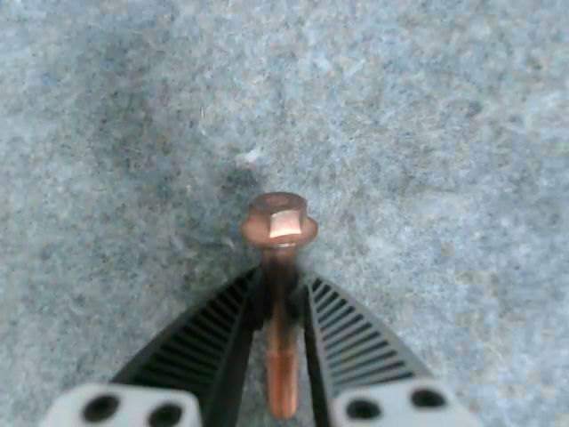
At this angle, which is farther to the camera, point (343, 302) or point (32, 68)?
point (32, 68)

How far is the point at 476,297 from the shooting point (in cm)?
12.0

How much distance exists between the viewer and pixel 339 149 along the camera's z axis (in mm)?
132

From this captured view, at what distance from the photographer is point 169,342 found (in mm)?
93

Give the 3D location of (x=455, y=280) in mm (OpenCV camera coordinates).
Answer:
(52, 20, 122)

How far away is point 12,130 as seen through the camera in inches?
6.24

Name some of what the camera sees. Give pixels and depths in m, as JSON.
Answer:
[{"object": "copper bolt", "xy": [280, 225], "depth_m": 0.101}, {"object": "grey carpet", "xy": [444, 133], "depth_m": 0.126}]

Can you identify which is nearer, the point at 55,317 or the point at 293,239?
the point at 293,239

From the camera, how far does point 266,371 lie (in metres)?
0.13

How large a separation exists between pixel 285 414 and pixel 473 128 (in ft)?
0.35

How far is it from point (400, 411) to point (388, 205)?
0.07 meters

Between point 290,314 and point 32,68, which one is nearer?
point 290,314

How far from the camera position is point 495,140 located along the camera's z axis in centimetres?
12.3

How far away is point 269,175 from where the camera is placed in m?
0.14

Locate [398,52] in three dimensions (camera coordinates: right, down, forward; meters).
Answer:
(0.037, -0.052, 0.130)

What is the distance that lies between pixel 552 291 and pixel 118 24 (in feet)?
0.56

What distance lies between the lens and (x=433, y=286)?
123 mm

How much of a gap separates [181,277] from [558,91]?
0.13 meters
